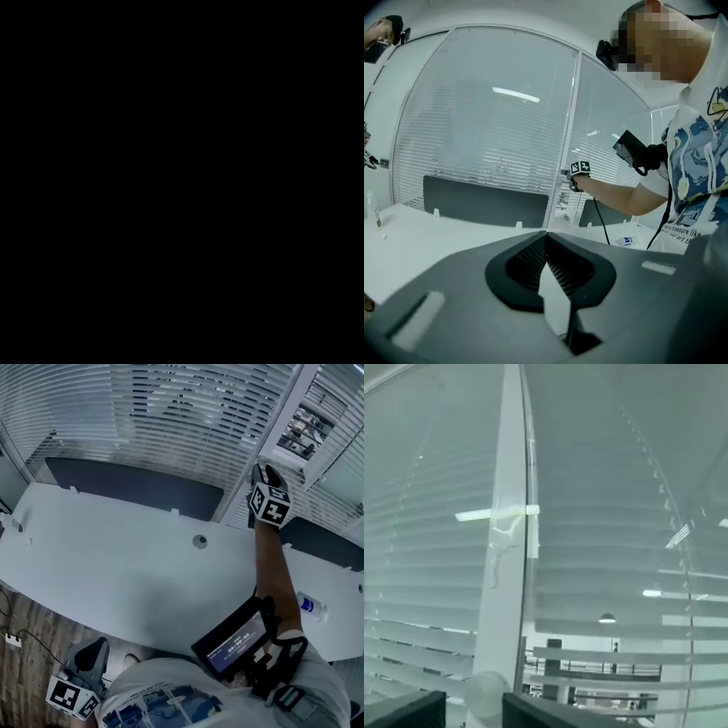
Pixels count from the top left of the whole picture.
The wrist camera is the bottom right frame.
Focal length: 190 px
Operator: Guess how far the surface at (584, 612) is from the lens. Measure in inches. Roughly is fine.
Robot: That's 6 inches.
Operator: Of the surface at (604, 519) and the small translucent knob at (485, 690), which one is farther from the camera?
Robot: The surface at (604, 519) is further away.
Operator: Compute the depth of the surface at (401, 488) in camera coordinates. Measure in inches. Roughly is fine.
Robot: About 9 inches from the camera.
Operator: Does the surface at (481, 479) appear deeper in the image than the surface at (462, 566)? Answer yes or no.
Robot: Yes.
Operator: Find the depth of the surface at (420, 458). Measure in inches. Roughly is fine.
Robot: I'd estimate 11 inches.
Operator: Between the surface at (584, 612) and the small translucent knob at (485, 690), how far is it (inches)? Roughly is fine.
Robot: It comes to 4 inches.
